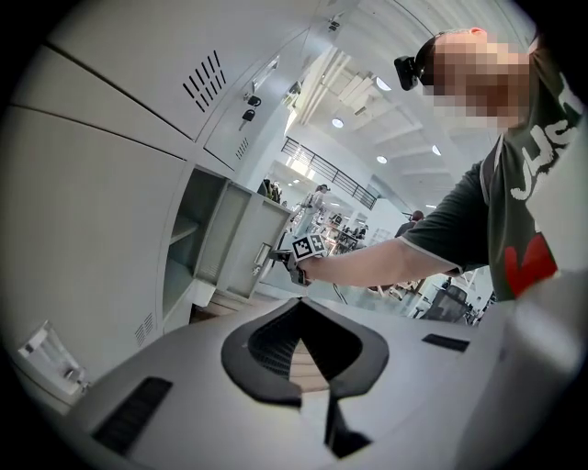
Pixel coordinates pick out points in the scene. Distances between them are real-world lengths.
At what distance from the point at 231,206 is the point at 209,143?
277 mm

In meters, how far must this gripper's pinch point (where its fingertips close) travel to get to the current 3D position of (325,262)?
0.29

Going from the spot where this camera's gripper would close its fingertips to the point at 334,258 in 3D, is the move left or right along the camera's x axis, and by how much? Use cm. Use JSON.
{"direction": "right", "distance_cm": 10.3}

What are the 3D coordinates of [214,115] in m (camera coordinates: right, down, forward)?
(-0.129, -0.192, 0.163)

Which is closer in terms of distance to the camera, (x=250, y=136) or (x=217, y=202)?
(x=250, y=136)

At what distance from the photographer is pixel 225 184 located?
42.5 centimetres

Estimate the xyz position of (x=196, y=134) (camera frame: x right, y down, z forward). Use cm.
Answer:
(-14.7, -14.9, 15.4)

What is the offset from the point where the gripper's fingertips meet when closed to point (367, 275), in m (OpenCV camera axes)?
(0.176, 0.052, 0.218)

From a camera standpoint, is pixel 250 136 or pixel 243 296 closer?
pixel 250 136

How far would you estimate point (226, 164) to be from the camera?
1.080 feet

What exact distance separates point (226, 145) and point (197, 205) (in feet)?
0.96

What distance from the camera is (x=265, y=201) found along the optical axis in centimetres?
49.2

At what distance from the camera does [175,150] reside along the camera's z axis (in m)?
0.13

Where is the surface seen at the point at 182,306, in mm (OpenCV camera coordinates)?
(-435, 275, 415)

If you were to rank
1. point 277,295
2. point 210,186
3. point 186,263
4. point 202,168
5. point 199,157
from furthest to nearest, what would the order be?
point 277,295
point 186,263
point 210,186
point 202,168
point 199,157

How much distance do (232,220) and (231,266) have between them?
0.19 metres

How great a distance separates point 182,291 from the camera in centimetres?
39.8

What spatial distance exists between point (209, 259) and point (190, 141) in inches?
18.11

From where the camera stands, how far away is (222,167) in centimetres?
31.6

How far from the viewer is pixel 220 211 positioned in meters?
0.46

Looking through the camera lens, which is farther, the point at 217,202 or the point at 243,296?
the point at 243,296

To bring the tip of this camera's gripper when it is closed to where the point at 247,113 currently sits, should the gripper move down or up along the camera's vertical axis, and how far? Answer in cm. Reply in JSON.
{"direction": "up", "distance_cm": 29.3}

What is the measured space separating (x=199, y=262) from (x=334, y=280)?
1.665 feet

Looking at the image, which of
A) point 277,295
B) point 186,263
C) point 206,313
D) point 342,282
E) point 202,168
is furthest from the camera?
point 277,295

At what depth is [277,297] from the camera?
1121 millimetres

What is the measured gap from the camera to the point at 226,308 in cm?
76.3

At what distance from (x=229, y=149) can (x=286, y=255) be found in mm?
344
